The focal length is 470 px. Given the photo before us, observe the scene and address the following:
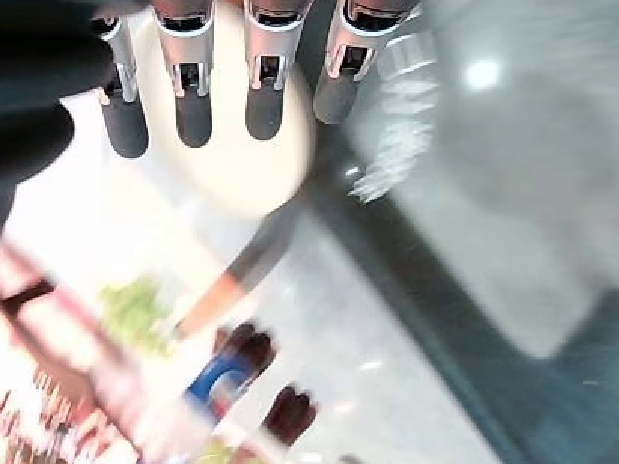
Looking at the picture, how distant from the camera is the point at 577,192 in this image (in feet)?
1.141

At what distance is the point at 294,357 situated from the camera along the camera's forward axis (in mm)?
679

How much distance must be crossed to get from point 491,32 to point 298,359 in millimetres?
479

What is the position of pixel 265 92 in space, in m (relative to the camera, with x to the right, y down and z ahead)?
(-0.015, -0.048, 0.167)

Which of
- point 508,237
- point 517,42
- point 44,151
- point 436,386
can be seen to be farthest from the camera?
point 436,386

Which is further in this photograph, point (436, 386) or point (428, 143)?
point (436, 386)

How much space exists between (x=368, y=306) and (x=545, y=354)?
164mm

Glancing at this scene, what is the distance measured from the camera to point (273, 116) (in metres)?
0.187

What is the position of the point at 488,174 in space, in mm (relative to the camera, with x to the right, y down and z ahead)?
(126, -41, 374)

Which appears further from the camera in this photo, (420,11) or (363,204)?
(363,204)

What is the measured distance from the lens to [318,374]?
662 millimetres

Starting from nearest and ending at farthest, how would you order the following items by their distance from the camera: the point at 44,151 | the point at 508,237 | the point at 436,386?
the point at 44,151, the point at 508,237, the point at 436,386

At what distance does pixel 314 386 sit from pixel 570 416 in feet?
1.058

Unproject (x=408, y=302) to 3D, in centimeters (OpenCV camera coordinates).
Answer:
(9.5, 6.9, 49.4)

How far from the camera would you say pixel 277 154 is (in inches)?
17.42

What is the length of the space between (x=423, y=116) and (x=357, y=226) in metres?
0.134

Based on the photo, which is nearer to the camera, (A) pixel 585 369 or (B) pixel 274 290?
(A) pixel 585 369

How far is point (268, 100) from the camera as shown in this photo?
17.0cm

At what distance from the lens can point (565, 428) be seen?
46.9 centimetres

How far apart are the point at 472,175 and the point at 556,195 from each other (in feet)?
0.178

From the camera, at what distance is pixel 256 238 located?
580 mm

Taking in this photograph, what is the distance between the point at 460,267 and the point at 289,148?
0.177 meters

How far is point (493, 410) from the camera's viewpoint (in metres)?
0.511
